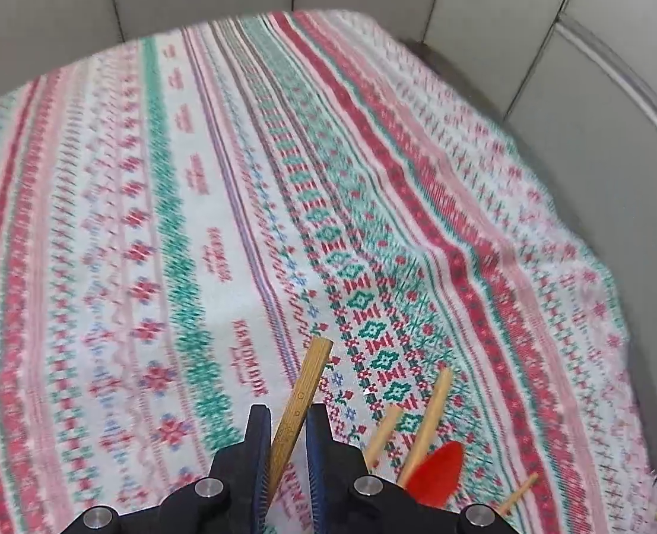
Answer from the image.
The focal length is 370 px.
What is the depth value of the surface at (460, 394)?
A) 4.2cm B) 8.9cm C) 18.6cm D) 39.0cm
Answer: C)
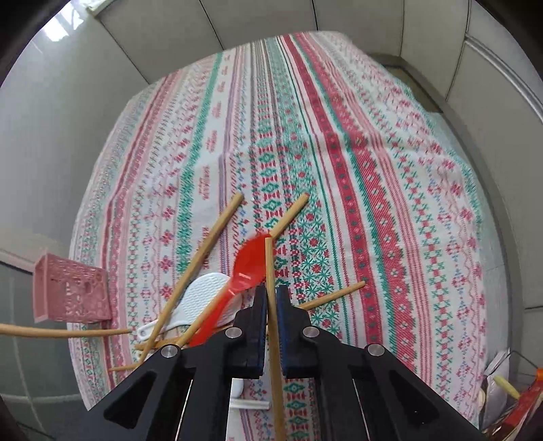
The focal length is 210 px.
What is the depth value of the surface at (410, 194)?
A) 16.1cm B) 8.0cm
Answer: A)
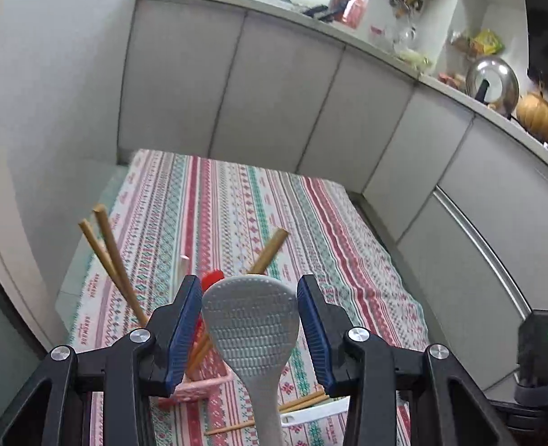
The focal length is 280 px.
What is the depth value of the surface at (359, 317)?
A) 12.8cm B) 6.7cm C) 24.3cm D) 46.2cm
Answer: D)
